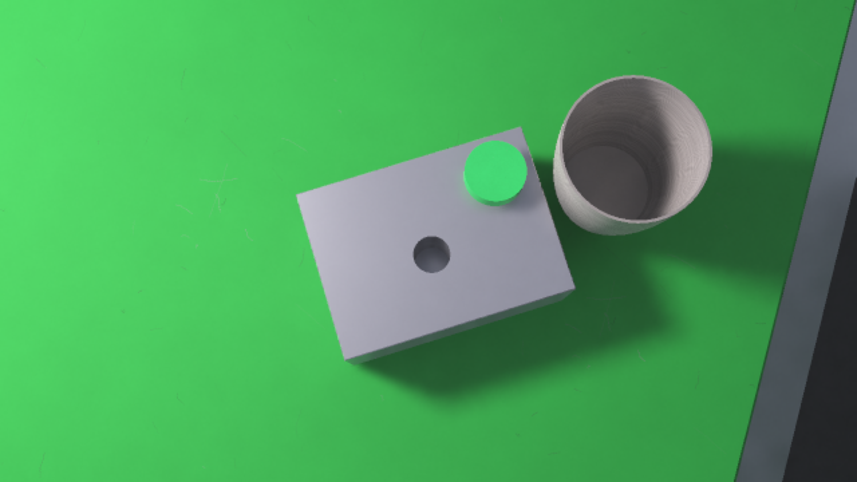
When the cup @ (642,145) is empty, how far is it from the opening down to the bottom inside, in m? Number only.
0.092
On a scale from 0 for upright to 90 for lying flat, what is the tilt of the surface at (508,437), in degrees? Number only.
90
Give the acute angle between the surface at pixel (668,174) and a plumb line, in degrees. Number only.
9
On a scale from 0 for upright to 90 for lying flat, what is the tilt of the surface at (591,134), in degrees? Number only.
11
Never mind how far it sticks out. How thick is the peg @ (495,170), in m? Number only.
0.033
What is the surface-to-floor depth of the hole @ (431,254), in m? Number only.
0.039
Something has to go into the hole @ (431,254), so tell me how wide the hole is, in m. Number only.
0.020
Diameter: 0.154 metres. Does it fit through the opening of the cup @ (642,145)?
No.
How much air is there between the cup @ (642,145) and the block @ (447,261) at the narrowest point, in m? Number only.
0.008
